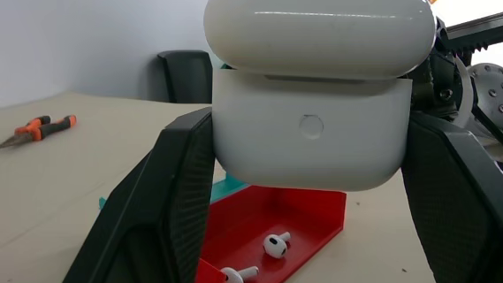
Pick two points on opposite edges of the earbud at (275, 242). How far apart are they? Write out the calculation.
True span ≈ 1.8 cm
Edges: (265, 240), (287, 246)
Span in pixels = √((287 - 265)² + (246 - 240)²) = 23 px
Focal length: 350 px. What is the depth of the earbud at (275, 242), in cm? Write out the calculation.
Distance from the camera = focal length · true span / span in pixels = 350 · 1.8 / 23 = 27.4 cm
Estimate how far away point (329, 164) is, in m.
0.086
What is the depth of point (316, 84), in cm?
8.4
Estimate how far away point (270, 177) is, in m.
0.088
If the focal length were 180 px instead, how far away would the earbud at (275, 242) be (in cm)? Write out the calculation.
Distance from the camera = focal length · true span / span in pixels = 180 · 1.8 / 23 = 14.1 cm
